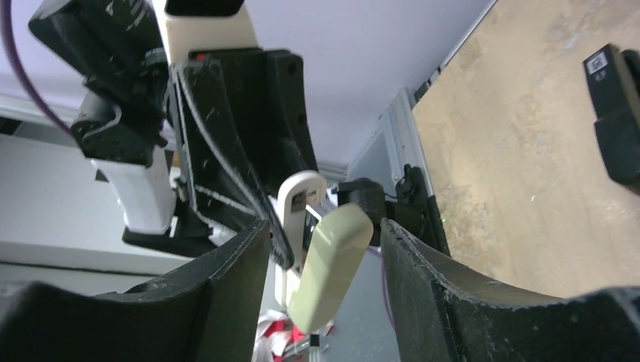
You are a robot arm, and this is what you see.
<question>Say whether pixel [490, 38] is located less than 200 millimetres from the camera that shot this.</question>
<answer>no</answer>
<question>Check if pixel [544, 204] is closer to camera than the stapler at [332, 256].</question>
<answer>no</answer>
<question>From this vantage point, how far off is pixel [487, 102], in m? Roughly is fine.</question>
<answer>0.45 metres</answer>
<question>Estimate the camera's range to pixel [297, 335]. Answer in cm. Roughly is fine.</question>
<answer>96 centimetres</answer>
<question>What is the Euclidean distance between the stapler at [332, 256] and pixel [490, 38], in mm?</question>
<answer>452 millimetres</answer>
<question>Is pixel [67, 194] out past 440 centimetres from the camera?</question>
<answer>no</answer>
